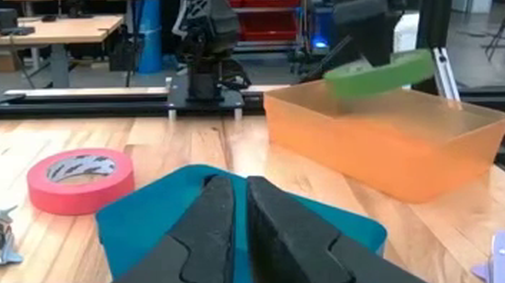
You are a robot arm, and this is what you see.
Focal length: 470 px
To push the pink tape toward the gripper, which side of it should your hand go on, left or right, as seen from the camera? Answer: left
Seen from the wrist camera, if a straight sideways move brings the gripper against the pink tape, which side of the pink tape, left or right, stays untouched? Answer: left
